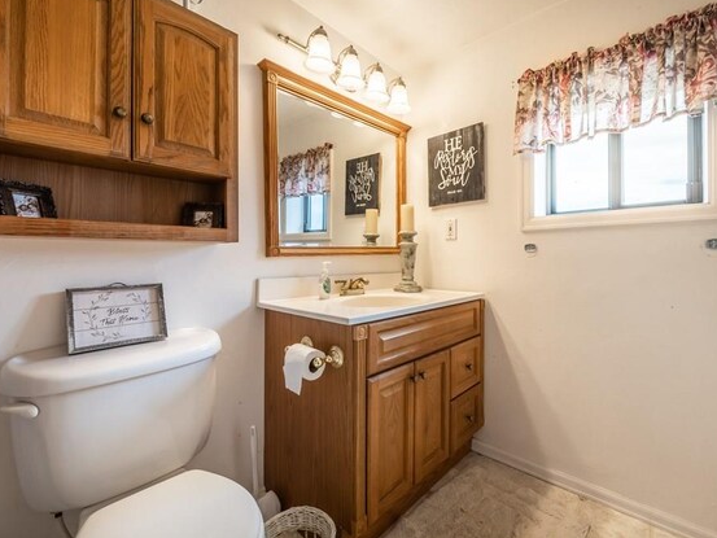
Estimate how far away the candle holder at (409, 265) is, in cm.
187.3
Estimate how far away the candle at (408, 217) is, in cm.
188.2
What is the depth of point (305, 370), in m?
1.10
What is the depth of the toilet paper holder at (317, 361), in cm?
113.6
